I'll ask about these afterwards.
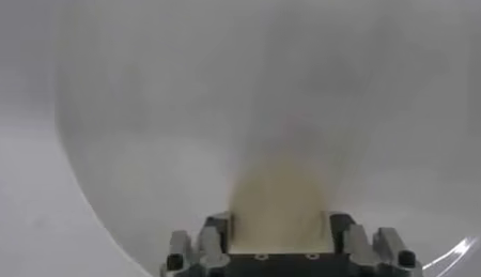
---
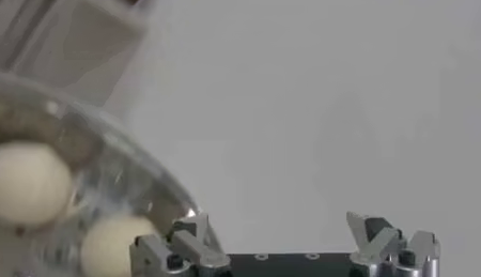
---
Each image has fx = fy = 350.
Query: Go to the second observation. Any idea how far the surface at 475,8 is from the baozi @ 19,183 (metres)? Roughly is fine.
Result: 0.59
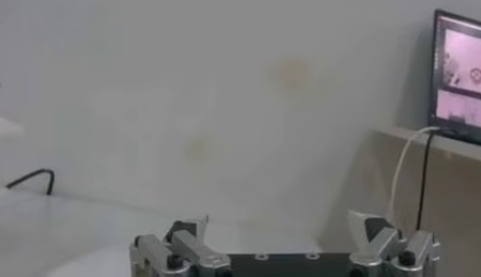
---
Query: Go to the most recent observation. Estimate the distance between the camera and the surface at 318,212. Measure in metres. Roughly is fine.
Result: 0.76
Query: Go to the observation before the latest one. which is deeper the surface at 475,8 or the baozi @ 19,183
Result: surface at 475,8
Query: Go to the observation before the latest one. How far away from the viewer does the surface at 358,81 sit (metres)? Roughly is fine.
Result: 0.55
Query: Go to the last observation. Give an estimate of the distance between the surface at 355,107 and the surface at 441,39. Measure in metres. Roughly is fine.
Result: 0.22
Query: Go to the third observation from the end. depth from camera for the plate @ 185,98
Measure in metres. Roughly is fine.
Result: 0.23
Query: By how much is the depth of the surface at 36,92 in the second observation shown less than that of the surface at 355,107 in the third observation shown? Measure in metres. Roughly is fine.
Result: 0.42
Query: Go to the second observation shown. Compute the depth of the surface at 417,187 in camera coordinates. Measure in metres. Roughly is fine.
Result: 0.45
